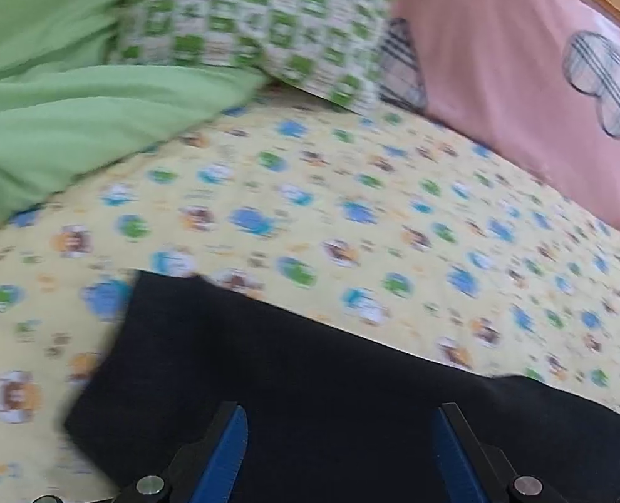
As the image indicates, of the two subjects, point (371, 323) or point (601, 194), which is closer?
point (371, 323)

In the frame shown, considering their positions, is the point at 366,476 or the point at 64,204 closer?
the point at 366,476

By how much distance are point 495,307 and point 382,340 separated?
0.150 meters

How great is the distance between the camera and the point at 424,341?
0.971 ft

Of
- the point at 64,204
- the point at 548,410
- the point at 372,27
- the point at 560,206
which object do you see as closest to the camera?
the point at 548,410

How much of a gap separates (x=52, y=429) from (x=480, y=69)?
65.5cm

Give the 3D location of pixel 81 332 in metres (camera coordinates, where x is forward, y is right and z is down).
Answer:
(0.212, -0.146, 0.046)

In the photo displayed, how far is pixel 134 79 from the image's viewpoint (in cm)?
34.8

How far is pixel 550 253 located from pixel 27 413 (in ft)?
1.925

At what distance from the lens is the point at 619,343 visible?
1.219 feet

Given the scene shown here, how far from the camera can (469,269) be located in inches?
15.27

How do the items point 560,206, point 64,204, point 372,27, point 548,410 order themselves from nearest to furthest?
point 548,410, point 64,204, point 372,27, point 560,206

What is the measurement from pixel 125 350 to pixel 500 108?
60.9 cm

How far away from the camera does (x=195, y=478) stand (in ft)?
0.233

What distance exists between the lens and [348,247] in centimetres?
34.9

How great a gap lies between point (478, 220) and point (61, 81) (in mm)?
505

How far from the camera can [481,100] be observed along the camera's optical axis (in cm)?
53.9

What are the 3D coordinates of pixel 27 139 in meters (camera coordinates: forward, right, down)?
(0.252, -0.237, -0.104)

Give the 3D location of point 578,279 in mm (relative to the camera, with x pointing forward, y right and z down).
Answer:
(443, 372, 26)

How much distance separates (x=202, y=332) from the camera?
19.8 cm

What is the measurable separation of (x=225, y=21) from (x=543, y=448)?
527 mm

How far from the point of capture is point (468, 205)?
1.548 feet
